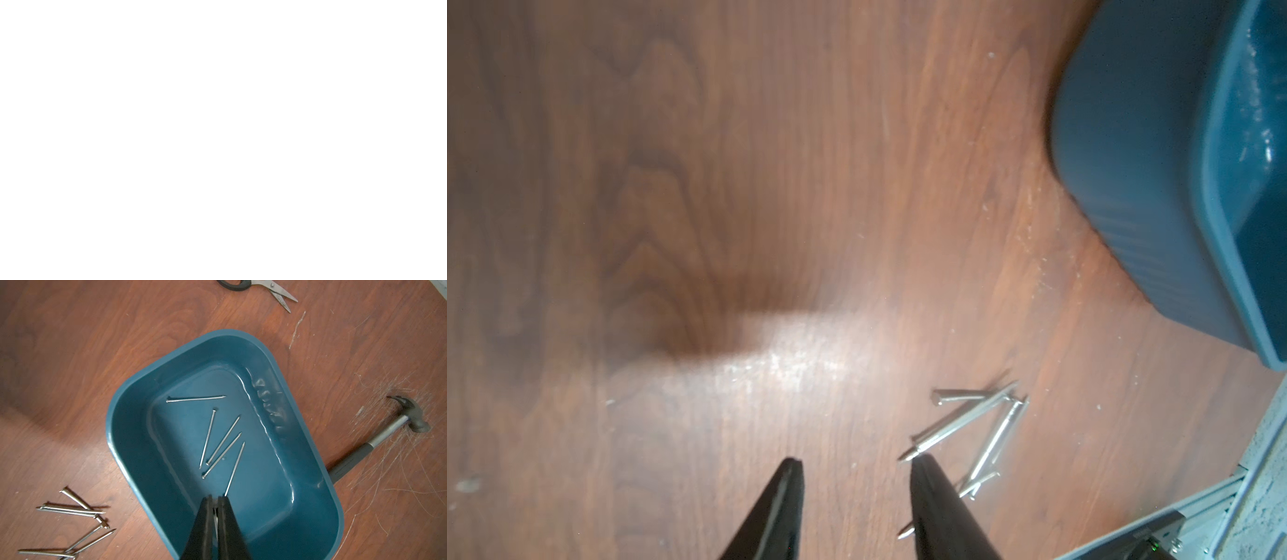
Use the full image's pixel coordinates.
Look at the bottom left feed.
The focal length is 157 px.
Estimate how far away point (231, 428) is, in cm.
20.2
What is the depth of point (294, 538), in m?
0.191
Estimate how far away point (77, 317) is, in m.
0.179
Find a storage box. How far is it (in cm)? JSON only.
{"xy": [115, 430], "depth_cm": 13.5}
